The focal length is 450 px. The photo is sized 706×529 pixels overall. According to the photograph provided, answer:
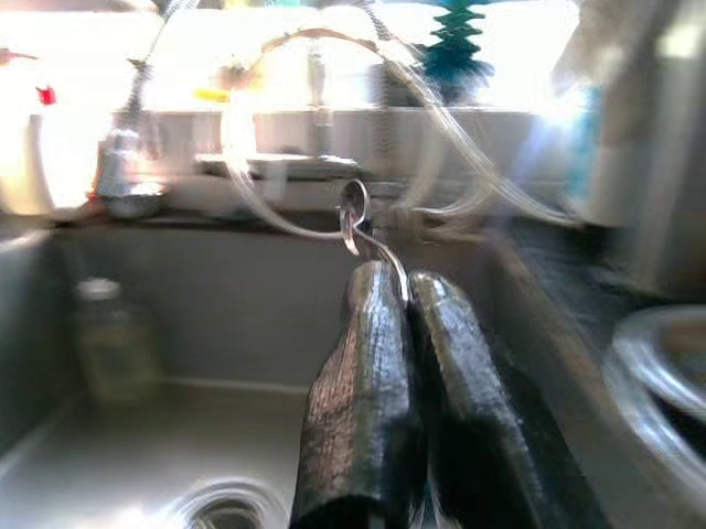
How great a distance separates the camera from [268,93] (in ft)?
1.688

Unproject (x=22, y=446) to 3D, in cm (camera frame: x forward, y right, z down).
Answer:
(48.2, -36.7, 20.8)

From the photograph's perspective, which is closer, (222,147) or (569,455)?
(569,455)

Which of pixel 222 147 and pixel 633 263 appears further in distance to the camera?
pixel 222 147

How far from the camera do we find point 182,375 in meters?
0.596

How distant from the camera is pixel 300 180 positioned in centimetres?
50.2

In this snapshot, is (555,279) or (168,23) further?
(168,23)

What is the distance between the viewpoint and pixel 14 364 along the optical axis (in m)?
0.471

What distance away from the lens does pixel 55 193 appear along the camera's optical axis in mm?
513

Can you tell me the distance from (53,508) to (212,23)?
55.1cm

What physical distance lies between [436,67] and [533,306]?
198 mm

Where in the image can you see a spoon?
(360, 226)

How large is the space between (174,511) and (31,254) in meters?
0.319

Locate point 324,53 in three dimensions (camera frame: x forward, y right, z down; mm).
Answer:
(469, -33, -219)

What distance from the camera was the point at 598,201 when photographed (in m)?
0.395

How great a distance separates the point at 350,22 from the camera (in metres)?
0.438

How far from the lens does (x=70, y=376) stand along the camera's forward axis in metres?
0.546
